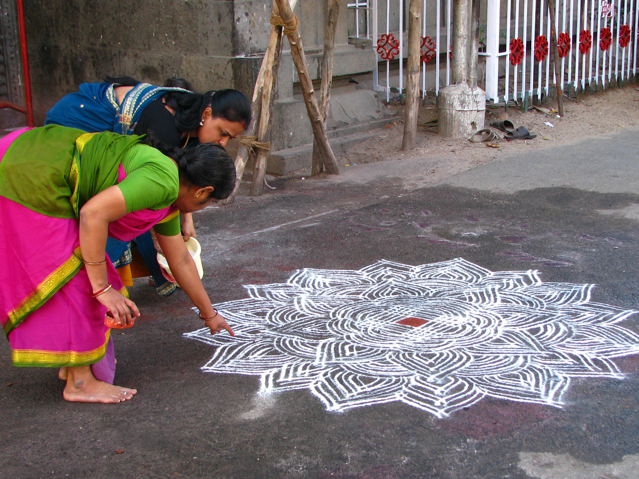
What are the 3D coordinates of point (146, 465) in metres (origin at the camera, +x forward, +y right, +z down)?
(1.97, -0.52, 0.68)

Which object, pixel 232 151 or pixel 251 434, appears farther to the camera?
pixel 232 151

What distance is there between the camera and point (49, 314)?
220cm

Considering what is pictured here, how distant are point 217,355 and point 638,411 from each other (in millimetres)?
1550

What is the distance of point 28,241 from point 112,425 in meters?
0.67

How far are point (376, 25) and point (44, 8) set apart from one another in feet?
11.1

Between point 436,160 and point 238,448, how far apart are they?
424 centimetres

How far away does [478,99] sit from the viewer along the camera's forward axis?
251 inches

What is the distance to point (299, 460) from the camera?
1.98 metres

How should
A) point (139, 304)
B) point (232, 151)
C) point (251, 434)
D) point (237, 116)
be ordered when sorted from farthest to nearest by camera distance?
point (232, 151) → point (139, 304) → point (237, 116) → point (251, 434)

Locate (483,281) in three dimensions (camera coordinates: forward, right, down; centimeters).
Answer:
(333, 83, 21)

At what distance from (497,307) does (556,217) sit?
1.51 meters

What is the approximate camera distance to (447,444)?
2035mm

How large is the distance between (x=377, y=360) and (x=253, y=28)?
378 centimetres

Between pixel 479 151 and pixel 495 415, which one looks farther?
pixel 479 151

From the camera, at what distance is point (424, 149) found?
20.4ft

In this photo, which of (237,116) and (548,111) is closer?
(237,116)

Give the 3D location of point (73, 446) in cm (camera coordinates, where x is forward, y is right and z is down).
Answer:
(207, -78, 65)

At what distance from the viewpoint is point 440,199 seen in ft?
15.6

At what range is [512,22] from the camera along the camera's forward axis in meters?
8.74

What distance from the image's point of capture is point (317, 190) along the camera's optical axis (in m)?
5.22

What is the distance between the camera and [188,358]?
2661mm

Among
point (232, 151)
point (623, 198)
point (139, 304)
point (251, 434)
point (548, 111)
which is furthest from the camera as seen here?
point (548, 111)
